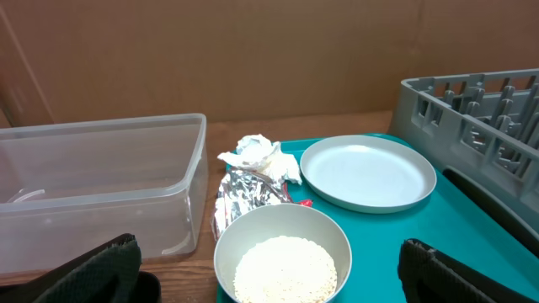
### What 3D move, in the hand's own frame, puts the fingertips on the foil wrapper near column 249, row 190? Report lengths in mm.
left by 25, then down by 112, then forward by 201

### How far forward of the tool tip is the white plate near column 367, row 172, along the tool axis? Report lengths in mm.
288

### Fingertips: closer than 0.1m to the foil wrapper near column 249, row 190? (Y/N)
N

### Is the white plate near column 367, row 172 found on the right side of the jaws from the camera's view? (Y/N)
Y

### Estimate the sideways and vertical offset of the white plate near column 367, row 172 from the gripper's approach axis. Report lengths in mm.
right by 146, then down by 138

